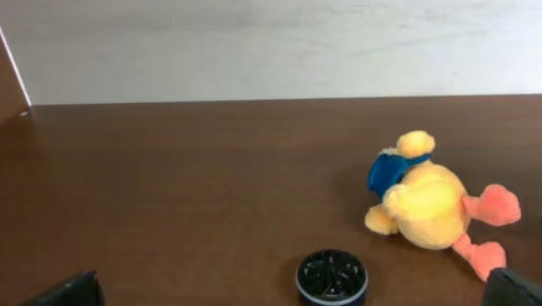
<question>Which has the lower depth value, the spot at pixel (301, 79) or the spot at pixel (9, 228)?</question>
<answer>spot at pixel (9, 228)</answer>
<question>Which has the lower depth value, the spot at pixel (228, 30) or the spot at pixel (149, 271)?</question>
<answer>spot at pixel (149, 271)</answer>
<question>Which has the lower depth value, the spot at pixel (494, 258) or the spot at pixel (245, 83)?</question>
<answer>spot at pixel (494, 258)</answer>
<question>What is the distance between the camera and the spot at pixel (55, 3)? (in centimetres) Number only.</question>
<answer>61.2</answer>
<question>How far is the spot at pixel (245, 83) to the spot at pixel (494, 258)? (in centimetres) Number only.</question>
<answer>43.9</answer>
